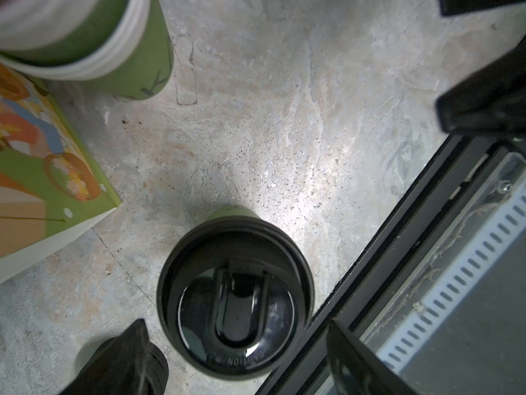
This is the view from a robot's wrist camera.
measured fingertip distance to the lidded cup near x=235, y=300 (cm) = 1.0
